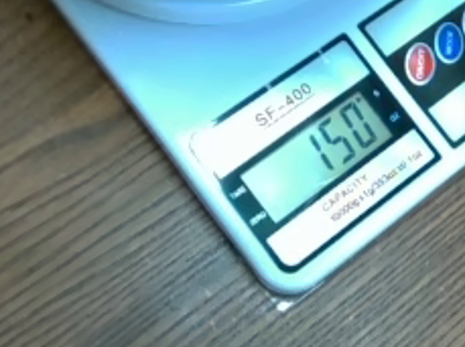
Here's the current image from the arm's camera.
### Sliding the display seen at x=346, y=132 straight sideways out of the frame, which way is the shorter trip, left or right?
right

### To tow the display closer to the centre of the photo, which side of it should the rope be tied to, right or left?
left

